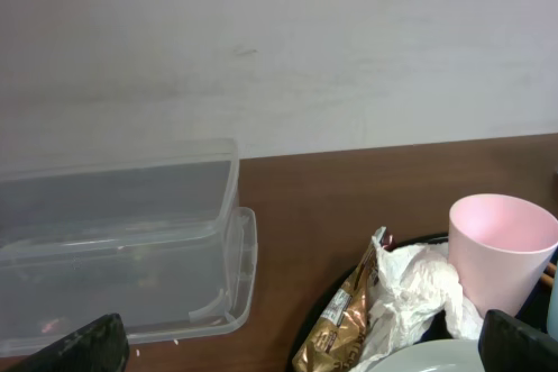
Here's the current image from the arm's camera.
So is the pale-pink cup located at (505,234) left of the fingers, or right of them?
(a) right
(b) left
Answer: (a)
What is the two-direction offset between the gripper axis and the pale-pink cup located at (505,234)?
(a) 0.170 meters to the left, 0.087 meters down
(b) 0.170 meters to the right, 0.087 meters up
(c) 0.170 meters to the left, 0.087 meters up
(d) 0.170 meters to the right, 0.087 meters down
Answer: (d)
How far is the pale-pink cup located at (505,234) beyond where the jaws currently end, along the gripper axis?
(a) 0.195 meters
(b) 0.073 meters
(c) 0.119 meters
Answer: (a)
